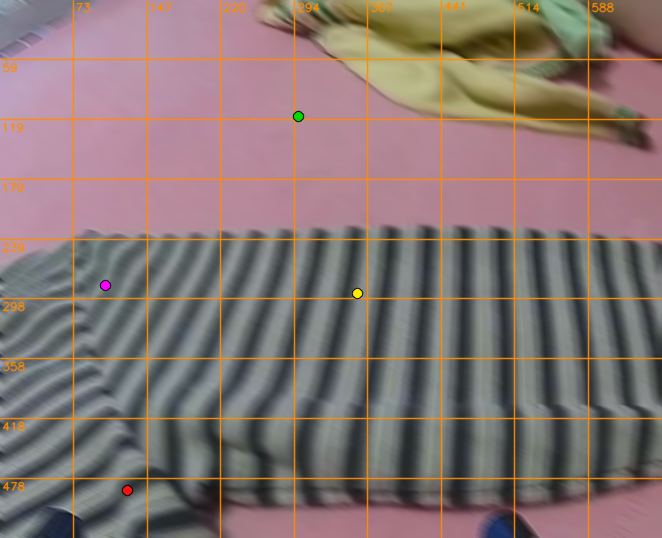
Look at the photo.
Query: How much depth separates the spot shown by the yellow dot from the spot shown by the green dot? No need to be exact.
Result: ~14 centimetres
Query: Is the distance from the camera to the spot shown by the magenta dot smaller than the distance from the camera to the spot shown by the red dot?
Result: no
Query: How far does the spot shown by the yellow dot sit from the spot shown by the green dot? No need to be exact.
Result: ~20 centimetres
